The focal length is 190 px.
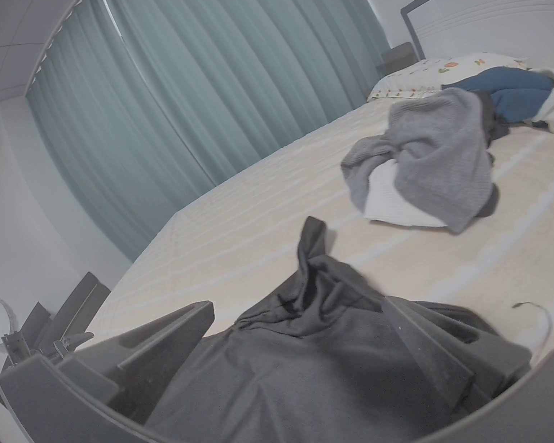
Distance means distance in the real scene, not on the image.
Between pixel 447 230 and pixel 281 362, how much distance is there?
209mm

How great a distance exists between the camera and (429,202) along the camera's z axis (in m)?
0.143

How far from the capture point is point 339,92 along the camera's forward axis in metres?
1.094

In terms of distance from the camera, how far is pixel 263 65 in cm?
101.0

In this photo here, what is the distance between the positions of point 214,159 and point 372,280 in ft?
4.724

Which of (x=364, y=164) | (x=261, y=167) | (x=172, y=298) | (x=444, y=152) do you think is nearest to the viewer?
(x=444, y=152)

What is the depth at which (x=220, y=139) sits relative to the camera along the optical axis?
1.291 metres

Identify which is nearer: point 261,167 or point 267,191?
point 267,191

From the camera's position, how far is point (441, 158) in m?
0.125

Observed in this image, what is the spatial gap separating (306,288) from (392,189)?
0.476 feet

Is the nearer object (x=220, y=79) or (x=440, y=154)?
(x=440, y=154)

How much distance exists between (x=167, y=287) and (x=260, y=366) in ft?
1.147

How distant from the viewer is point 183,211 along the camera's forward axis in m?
1.120

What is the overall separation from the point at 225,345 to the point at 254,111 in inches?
53.06

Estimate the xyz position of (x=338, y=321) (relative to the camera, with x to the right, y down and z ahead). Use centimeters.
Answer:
(5.3, 9.0, 15.1)

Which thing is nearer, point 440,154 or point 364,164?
point 440,154

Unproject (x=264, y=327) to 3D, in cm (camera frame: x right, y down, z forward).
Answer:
(-1.4, 11.1, 18.3)

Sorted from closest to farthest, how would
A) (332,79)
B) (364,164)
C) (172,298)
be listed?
(364,164) → (172,298) → (332,79)

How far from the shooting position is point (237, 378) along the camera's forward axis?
15.5 centimetres

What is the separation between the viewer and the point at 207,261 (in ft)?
1.303

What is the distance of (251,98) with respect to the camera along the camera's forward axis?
113.4 centimetres

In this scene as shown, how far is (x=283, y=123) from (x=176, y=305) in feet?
4.153

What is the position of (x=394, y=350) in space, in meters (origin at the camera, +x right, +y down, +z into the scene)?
(0.081, 0.094, 0.103)
